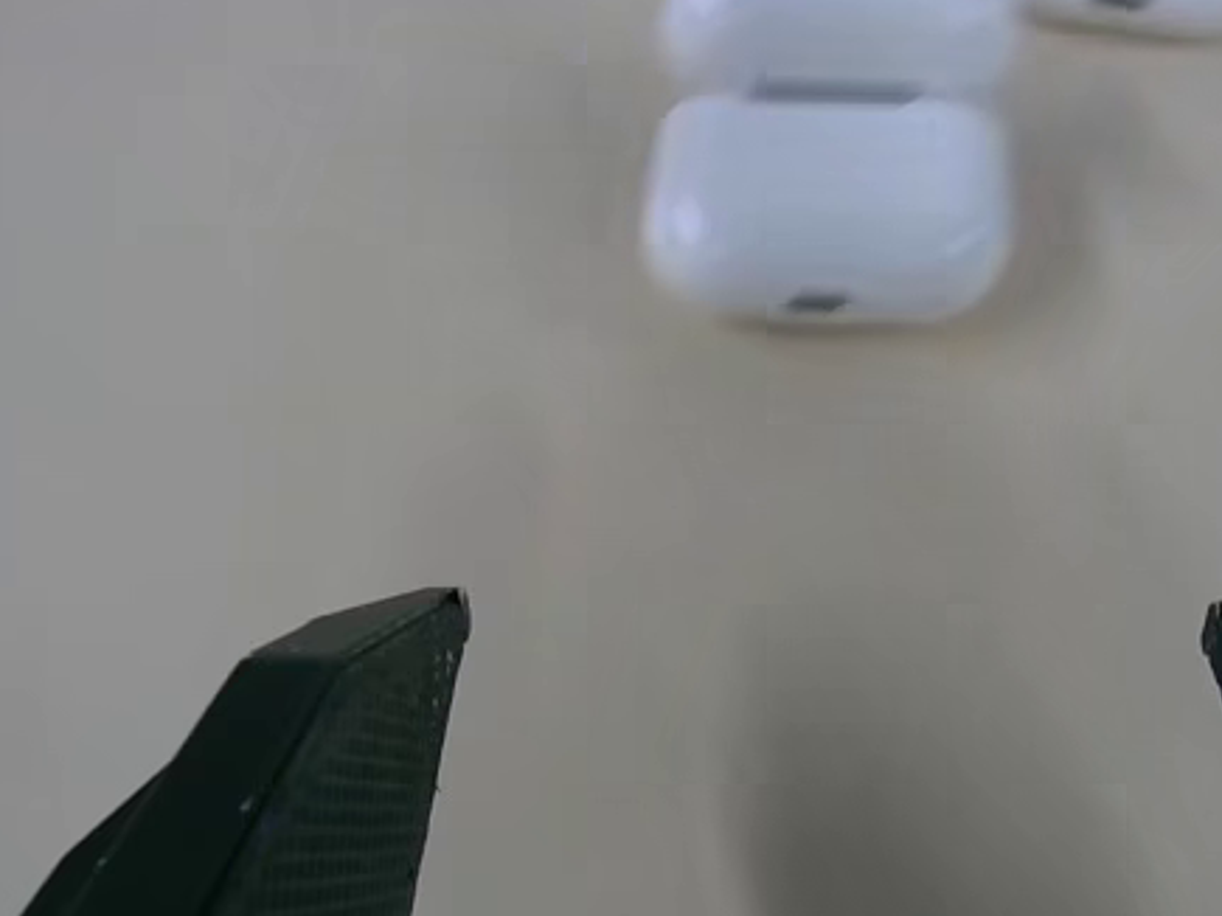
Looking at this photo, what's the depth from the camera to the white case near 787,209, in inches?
About 6.1 in.
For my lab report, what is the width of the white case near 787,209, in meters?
Maybe 0.031 m.
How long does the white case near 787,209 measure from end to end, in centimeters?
It's about 5.3 cm long.
